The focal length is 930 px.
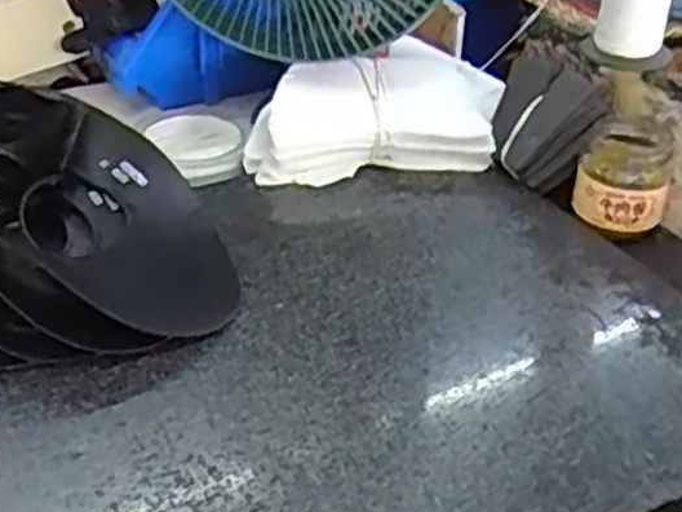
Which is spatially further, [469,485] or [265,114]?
[265,114]

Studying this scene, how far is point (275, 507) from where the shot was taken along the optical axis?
42.2 centimetres

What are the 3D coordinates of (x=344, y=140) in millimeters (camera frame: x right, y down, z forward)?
(2, -84, 674)

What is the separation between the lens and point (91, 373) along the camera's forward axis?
0.494 meters

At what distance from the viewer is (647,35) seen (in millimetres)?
640

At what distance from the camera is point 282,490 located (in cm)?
43.2

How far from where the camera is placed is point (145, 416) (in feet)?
1.536

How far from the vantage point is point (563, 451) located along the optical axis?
457 mm

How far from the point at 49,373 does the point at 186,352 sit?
0.073m

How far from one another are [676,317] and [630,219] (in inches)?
3.94

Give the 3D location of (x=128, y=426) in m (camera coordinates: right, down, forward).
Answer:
(-0.107, 0.085, 0.464)

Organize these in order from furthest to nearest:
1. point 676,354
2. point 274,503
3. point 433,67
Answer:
point 433,67
point 676,354
point 274,503

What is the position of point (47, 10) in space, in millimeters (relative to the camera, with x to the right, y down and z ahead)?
(-253, -211, 792)

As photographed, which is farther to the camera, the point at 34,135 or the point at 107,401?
the point at 34,135

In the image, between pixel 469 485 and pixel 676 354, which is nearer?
pixel 469 485

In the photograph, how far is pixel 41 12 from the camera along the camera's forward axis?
79.3 cm

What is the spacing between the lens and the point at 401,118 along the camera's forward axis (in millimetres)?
681

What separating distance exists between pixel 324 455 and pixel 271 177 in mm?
274

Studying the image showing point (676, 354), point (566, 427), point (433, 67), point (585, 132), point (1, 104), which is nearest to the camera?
point (566, 427)

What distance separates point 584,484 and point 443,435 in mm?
69

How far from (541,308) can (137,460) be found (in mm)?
254

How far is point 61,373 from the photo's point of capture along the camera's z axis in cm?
49.2

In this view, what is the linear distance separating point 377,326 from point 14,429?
204 mm
